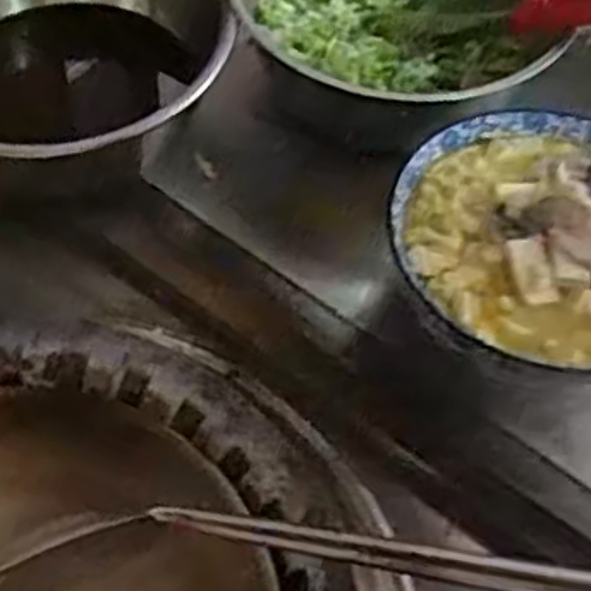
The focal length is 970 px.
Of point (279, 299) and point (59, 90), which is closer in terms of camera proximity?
point (279, 299)

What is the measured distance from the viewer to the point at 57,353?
59.2cm

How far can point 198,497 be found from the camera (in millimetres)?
571

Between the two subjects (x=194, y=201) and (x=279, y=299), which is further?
(x=194, y=201)

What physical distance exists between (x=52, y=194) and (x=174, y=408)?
0.23 metres

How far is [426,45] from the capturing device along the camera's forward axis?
2.456 feet

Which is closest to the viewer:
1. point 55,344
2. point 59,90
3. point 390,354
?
point 55,344

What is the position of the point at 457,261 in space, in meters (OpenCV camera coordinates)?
(0.098, -0.020, 0.597)

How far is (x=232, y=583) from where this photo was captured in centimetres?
54.5

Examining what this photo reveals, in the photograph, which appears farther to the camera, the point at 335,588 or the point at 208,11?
the point at 208,11

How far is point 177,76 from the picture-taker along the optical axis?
0.81 metres

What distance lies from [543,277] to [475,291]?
0.04m

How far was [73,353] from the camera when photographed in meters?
0.59

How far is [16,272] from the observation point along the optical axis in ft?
2.48

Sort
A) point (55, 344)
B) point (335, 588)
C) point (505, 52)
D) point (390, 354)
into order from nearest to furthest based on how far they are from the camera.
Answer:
point (335, 588), point (55, 344), point (390, 354), point (505, 52)

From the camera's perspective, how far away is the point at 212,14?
771mm

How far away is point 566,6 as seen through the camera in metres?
0.67

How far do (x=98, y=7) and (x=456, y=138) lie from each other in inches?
12.13

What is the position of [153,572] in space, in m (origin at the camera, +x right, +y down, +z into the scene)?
(-0.081, 0.159, 0.553)

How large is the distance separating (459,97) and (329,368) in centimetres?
19.9

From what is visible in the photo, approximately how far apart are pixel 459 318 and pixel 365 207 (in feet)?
0.61

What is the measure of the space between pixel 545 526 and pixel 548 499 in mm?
17

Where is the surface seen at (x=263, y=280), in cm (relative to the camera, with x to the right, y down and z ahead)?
(-2.2, -1.0, 67.7)
